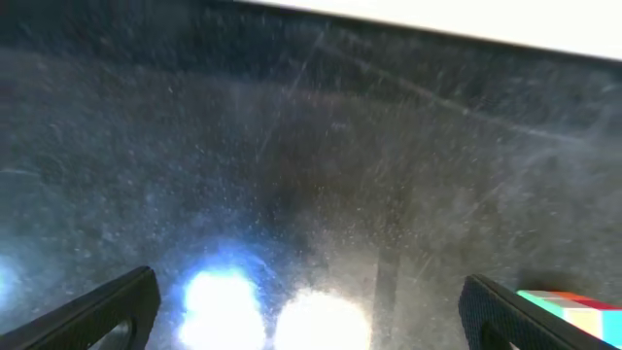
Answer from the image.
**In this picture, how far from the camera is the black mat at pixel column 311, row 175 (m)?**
I'd estimate 0.276 meters.

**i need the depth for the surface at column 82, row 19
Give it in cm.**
I'd estimate 27.3 centimeters.

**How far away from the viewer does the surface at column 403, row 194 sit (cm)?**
28.1 centimeters from the camera.

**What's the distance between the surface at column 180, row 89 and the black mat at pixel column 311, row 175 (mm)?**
I get 135 millimeters.

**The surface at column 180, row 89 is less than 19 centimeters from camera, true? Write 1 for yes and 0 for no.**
0

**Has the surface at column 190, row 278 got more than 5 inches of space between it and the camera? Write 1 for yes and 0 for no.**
1

